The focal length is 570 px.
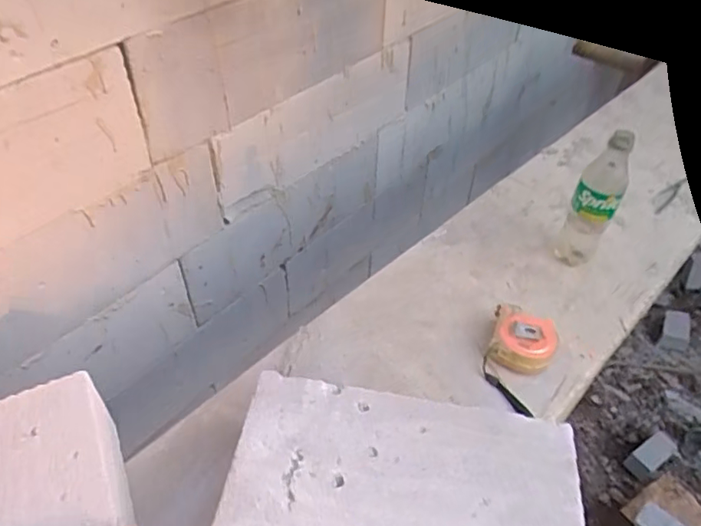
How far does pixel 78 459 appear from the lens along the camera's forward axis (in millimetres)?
501

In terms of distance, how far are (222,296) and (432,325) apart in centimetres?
62.1

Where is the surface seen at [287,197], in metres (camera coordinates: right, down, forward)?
(-0.144, -0.150, 1.306)

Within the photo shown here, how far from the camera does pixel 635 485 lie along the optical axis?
2524 mm

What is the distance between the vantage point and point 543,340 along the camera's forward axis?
0.707m

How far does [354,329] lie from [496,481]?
294 mm

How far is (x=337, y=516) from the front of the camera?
0.471 meters

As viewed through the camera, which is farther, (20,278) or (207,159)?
(207,159)

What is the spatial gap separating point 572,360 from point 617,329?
9.8cm

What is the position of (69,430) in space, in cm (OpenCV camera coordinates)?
(-25.7, 15.3, 52.3)

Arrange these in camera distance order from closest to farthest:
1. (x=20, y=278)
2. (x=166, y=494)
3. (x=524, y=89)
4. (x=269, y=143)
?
(x=166, y=494)
(x=20, y=278)
(x=269, y=143)
(x=524, y=89)

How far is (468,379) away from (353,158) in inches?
33.94

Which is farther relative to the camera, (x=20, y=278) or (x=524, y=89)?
(x=524, y=89)

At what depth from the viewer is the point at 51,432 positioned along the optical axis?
1.713 feet

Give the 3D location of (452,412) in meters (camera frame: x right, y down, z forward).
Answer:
(0.098, 0.143, 0.549)

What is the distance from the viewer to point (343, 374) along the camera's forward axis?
2.314 feet

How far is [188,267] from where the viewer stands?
1.119 meters

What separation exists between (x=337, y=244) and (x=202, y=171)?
0.578m

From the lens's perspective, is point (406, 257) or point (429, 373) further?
point (406, 257)

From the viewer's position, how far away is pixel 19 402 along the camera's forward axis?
541 mm

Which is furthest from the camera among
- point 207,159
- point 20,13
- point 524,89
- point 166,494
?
point 524,89

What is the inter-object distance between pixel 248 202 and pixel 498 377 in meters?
0.686

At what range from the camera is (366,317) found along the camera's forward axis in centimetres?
76.8
